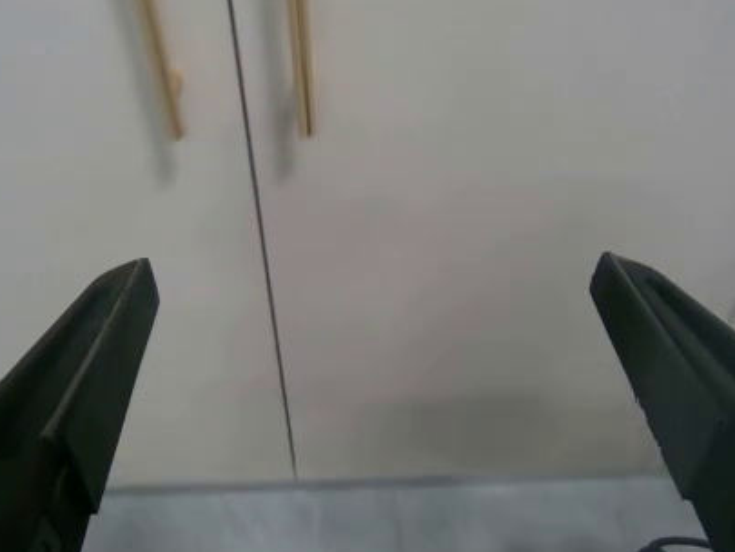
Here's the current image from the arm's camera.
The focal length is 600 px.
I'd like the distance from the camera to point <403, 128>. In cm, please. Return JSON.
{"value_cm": 39}
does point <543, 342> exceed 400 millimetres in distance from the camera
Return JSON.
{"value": true}
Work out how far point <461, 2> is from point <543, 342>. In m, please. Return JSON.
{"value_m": 0.33}
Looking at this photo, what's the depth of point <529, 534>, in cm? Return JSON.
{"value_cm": 78}
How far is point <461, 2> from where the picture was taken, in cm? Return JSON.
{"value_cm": 33}
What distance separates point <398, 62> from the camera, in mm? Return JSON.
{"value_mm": 352}
